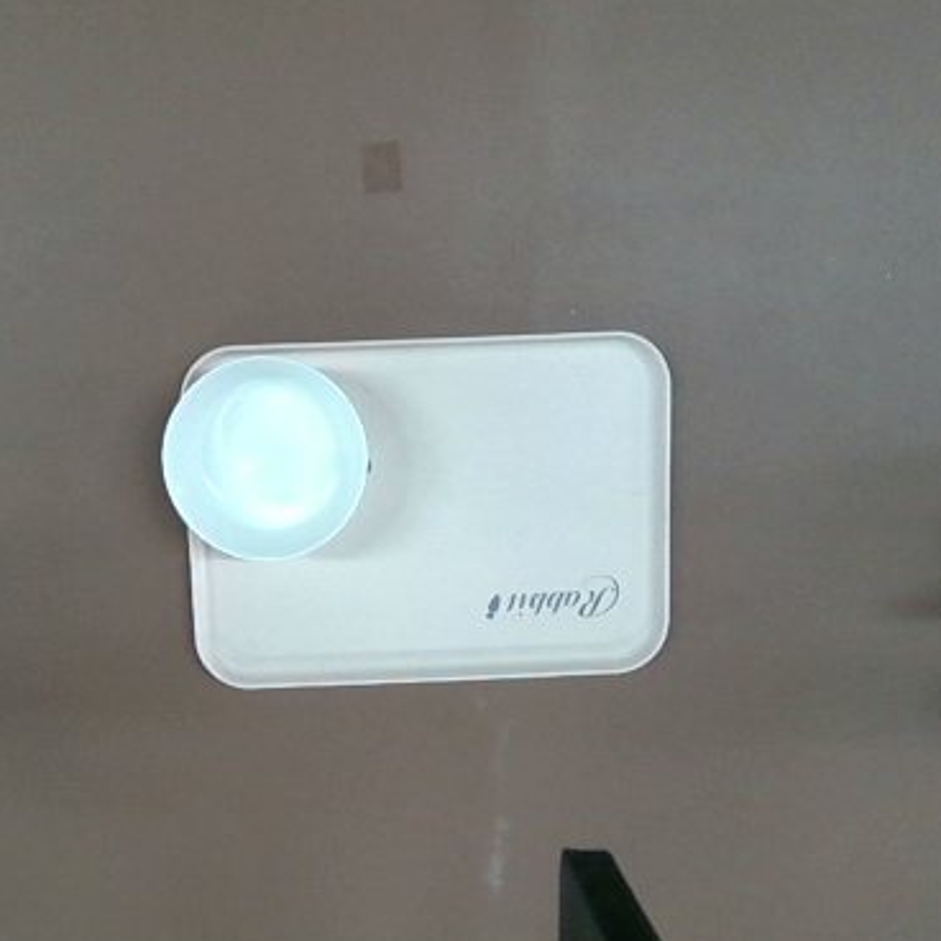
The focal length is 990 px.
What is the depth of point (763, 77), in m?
0.598
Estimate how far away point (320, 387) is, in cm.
58.5
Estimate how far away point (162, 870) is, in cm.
66.7
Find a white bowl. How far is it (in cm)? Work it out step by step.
Position in the image: (264, 453)
Endpoints: (162, 457), (366, 457)
Apparent size = 366 − 162 = 204 px
Actual size ≈ 12.1 cm
Distance = focal length × actual size / apparent size = 990 × 12.1 / 204 = 58.7 cm
